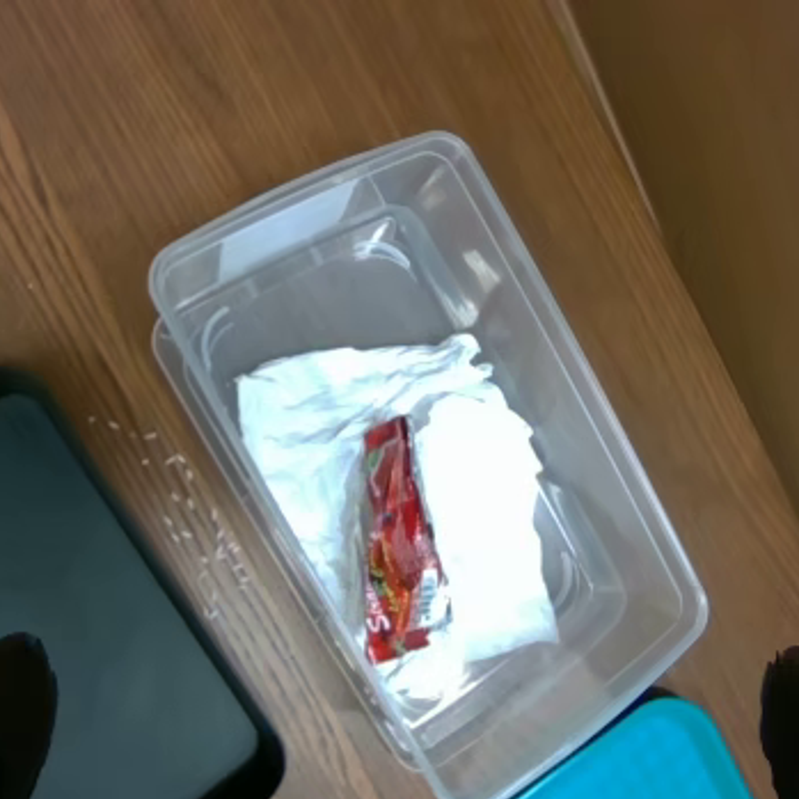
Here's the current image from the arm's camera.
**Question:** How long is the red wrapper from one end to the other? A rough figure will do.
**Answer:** Estimated 5 in.

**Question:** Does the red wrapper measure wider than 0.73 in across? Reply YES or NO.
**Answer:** YES.

